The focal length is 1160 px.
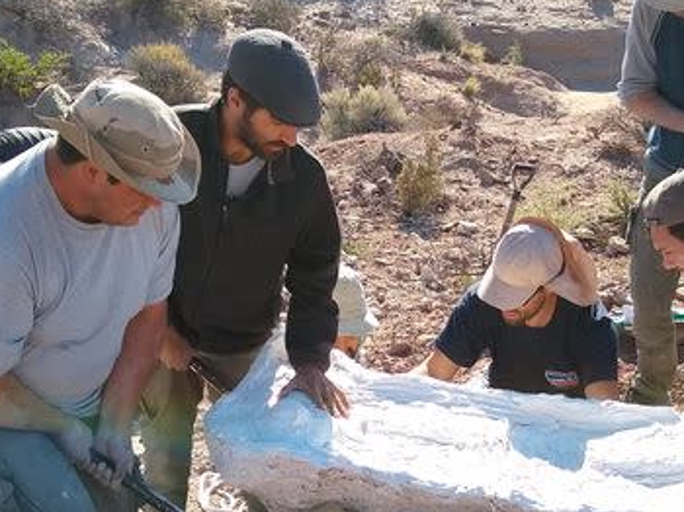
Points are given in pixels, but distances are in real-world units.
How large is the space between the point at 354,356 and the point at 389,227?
359 centimetres

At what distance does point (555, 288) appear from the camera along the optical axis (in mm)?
3740

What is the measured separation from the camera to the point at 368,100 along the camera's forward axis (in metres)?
11.0

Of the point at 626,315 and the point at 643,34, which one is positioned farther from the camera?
the point at 626,315

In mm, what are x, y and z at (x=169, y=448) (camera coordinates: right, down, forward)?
(-559, 627, 3803)

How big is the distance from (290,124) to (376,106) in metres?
7.94

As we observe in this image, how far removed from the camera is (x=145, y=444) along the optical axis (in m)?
3.84

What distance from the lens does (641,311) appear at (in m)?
4.50

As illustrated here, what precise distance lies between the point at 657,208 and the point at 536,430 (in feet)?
2.50

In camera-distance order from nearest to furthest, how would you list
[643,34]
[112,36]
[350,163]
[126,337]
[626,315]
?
[126,337] → [643,34] → [626,315] → [350,163] → [112,36]

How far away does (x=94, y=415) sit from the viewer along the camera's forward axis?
3219 millimetres

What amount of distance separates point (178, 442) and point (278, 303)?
569 mm

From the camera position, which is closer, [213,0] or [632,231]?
[632,231]

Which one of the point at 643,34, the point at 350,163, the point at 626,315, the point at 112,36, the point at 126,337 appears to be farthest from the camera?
the point at 112,36

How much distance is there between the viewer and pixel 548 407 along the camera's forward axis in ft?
11.1

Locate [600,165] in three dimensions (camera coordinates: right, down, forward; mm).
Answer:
(2118, -745, 9381)

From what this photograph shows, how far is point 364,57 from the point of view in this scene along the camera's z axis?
12.9m

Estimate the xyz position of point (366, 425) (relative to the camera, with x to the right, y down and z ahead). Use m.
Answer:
(0.07, 0.48, 3.28)

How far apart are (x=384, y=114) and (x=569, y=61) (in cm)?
490

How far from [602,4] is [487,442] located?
13699mm

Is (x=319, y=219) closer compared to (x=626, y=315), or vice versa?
(x=319, y=219)

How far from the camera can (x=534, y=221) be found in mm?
3729

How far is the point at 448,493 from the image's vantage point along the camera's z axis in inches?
116
